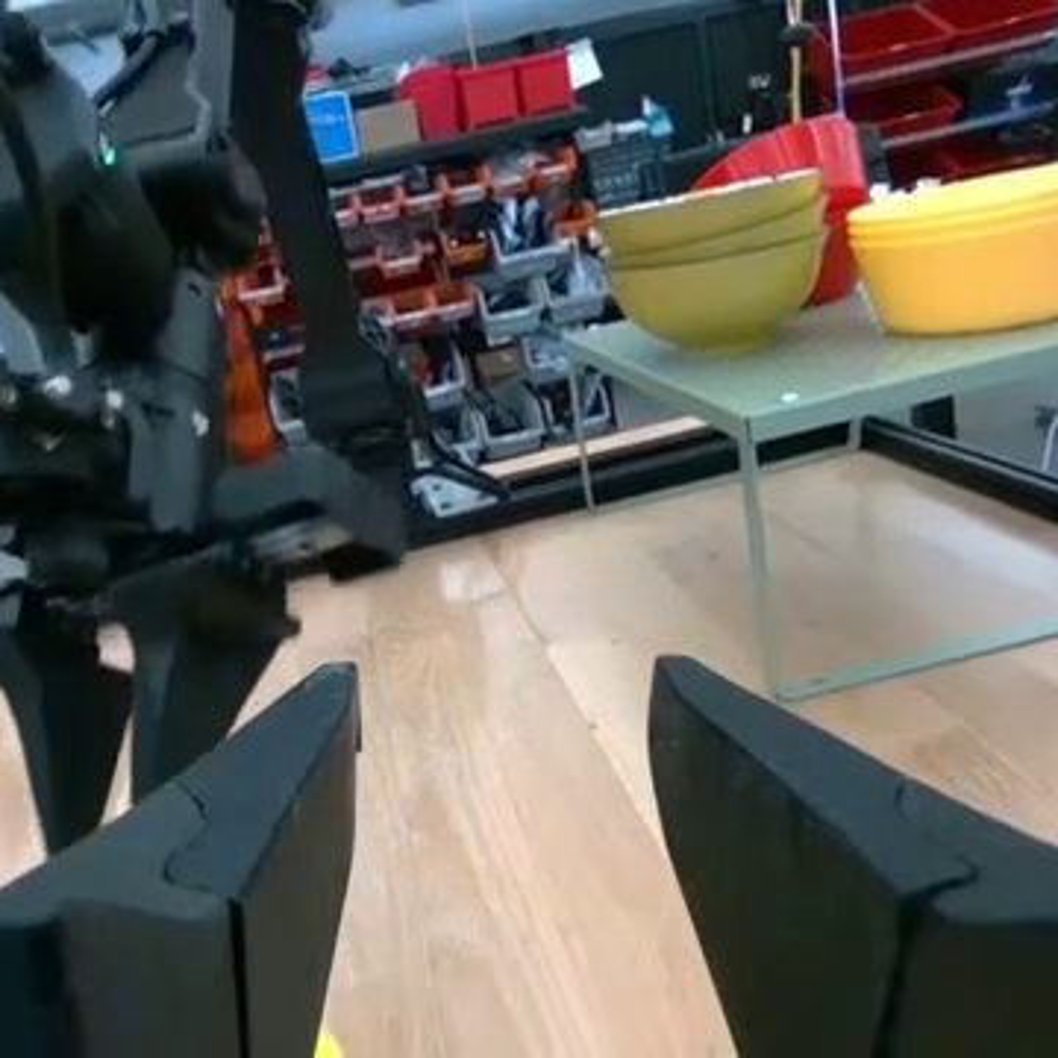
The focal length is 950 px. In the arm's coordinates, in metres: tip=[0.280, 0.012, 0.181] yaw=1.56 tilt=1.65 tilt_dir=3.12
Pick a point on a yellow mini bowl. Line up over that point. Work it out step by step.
Yellow mini bowl: at (800, 221)
Spot straight below the gripper: below the image
Gap right in the image: about 0.192 m
Gap up in the image: about 0.385 m
Image right, in the arm's axes = (cos(yaw), sin(yaw)) = (cos(1.56), sin(1.56)) = (0.011, 1.000)
Image up, in the arm's axes = (-sin(yaw), cos(yaw)) = (-1.000, 0.011)
Move = gap right * image right + gap up * image up = 0.192 * (0.011, 1.000) + 0.385 * (-1.000, 0.011) = (-0.383, 0.196) m
Target = tip + move = (0.280, 0.012) + (-0.383, 0.196) = (-0.103, 0.208) m
Length of the move = sqrt((-0.383)^2 + 0.196^2) = 0.430 m
Lined up already (within 0.02 m)? 0.430 >= 0.02, so no
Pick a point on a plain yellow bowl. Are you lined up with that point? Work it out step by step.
Plain yellow bowl: at (715, 304)
Spot straight below the gripper: below the image
Gap right in the image: about 0.148 m
Gap up in the image: about 0.394 m
Image right, in the arm's axes = (cos(yaw), sin(yaw)) = (cos(1.56), sin(1.56)) = (0.011, 1.000)
Image up, in the arm's axes = (-sin(yaw), cos(yaw)) = (-1.000, 0.011)
Move = gap right * image right + gap up * image up = 0.148 * (0.011, 1.000) + 0.394 * (-1.000, 0.011) = (-0.392, 0.152) m
Target = tip + move = (0.280, 0.012) + (-0.392, 0.152) = (-0.112, 0.164) m
Length of the move = sqrt((-0.392)^2 + 0.152^2) = 0.420 m
Lined up (within 0.02 m)? 0.420 >= 0.02, so no
